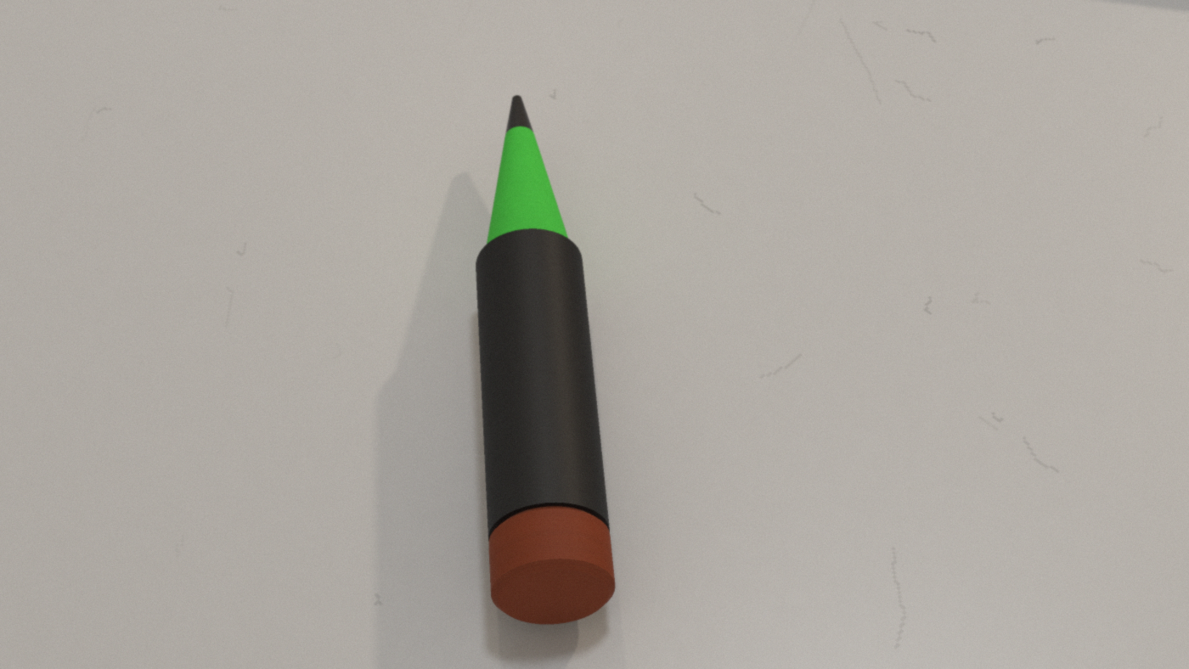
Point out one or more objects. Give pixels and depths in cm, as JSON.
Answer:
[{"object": "marker", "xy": [538, 401], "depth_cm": 23.9}]

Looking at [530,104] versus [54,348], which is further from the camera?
[530,104]

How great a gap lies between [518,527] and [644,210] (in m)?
0.078

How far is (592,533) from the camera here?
22.7 centimetres

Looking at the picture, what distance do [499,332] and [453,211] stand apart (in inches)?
1.75

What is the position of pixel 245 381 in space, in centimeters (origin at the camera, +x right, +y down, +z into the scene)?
(-5.7, 0.8, 26.5)

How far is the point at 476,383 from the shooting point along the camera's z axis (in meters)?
0.263

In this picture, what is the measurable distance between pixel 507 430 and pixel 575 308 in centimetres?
2.6

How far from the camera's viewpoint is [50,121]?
0.305 m

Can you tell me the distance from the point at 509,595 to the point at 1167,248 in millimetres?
129

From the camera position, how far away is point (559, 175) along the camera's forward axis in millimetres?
291

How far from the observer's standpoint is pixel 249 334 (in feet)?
0.889

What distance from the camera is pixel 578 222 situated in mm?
284

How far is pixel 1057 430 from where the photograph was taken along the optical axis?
0.253 m

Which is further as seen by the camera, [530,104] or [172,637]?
[530,104]

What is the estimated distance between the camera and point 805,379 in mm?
261

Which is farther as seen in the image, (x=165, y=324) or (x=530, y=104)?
(x=530, y=104)

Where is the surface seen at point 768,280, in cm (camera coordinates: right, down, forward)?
(2.9, -0.9, 27.4)
